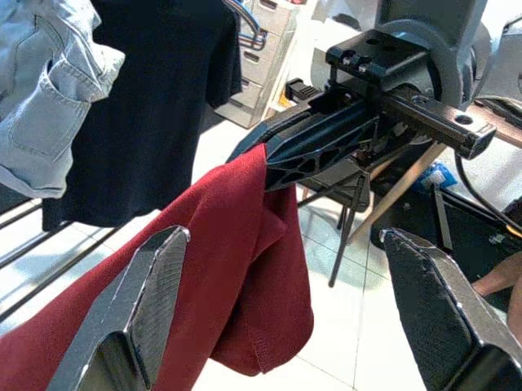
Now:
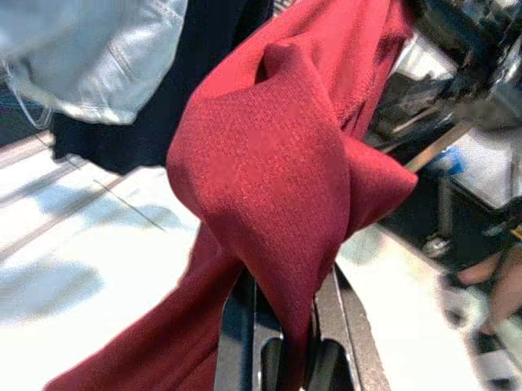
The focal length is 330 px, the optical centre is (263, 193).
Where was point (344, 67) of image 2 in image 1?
moved
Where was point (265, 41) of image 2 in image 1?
moved
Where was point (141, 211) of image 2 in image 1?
hidden
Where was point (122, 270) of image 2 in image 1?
hidden
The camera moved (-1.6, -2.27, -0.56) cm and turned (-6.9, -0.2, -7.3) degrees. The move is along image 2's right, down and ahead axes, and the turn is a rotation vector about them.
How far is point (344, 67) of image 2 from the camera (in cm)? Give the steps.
Match in image 1: it moved, so can't triangulate
Depth by eye ≈ 10.6 cm
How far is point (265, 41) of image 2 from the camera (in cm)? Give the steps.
Match in image 1: it moved, so can't triangulate
Depth by eye ≈ 9.9 cm
